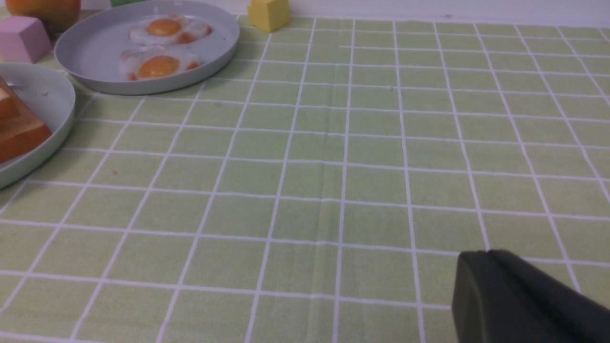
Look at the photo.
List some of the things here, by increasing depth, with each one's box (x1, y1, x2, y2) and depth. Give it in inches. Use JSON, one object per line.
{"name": "brown toast", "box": [0, 88, 19, 121], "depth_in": 12.8}
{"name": "brown toast", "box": [0, 77, 52, 163], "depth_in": 13.5}
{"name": "gray plate", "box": [0, 63, 76, 189], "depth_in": 16.3}
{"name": "fried egg", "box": [119, 46, 202, 81], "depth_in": 17.3}
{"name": "pink block", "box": [0, 16, 52, 63], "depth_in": 17.4}
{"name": "gray plate", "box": [55, 0, 240, 95], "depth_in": 18.6}
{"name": "fried egg", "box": [129, 14, 212, 46], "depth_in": 19.5}

